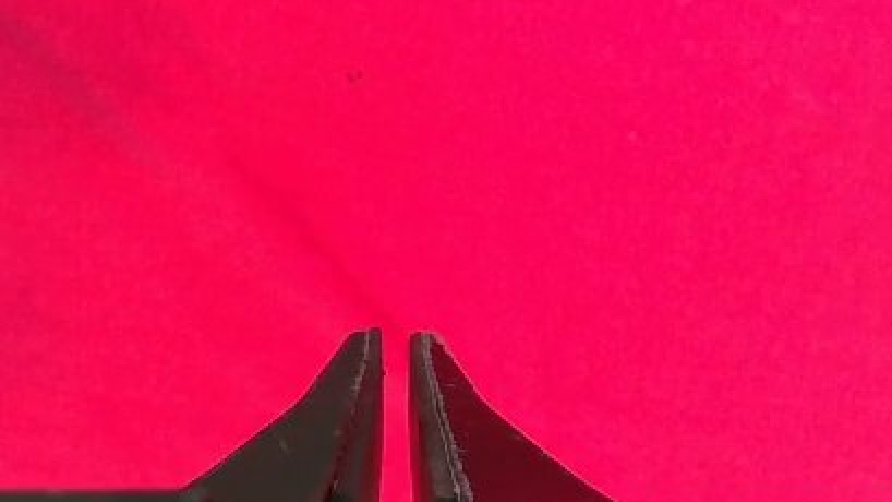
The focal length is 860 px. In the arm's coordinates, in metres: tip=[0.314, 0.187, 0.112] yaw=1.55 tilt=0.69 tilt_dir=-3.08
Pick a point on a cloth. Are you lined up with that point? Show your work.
Cloth: at (629, 55)
Going straight down, the gripper lands at: (393, 352)
Error right in the picture ≈ 0.056 m
Error up in the picture ≈ 0.053 m
Picture right, in the arm's axes = (cos(yaw), sin(yaw)) = (cos(1.55), sin(1.55)) = (0.021, 1.000)
Picture up, in the arm's axes = (-sin(yaw), cos(yaw)) = (-1.000, 0.021)
Move = error right · picture right + error up · picture up = 0.056 · (0.021, 1.000) + 0.053 · (-1.000, 0.021) = (-0.052, 0.057) m
Target = tip + move = (0.314, 0.187) + (-0.052, 0.057) = (0.262, 0.244) m
Length of the move = √((-0.052)² + 0.057²) = 0.077 m
Lined up (within 0.02 m)? 0.077 ≥ 0.02, so no
